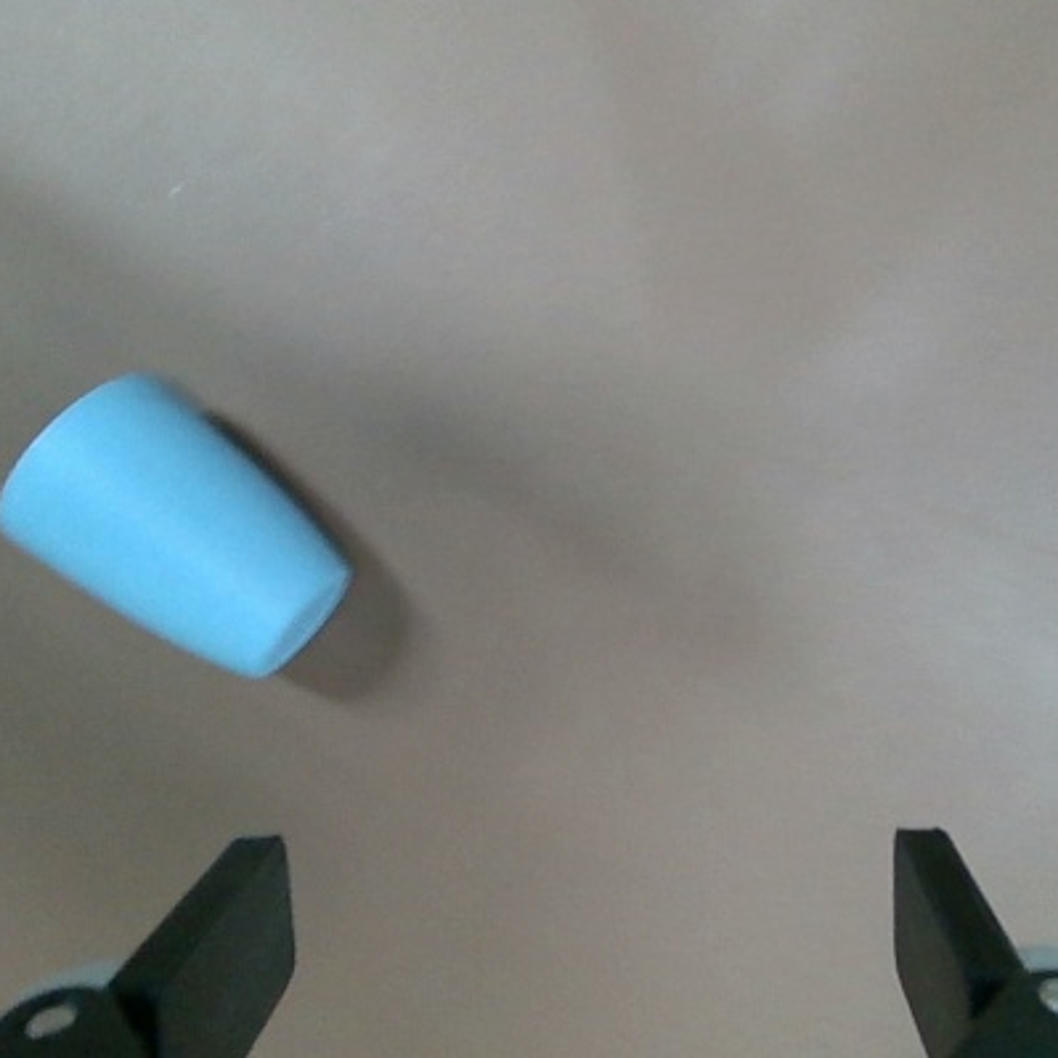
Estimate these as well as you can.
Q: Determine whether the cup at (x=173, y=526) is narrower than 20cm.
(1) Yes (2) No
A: (1)
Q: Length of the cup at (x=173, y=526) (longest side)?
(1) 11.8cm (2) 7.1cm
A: (1)
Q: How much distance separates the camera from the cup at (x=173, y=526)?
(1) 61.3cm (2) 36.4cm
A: (2)
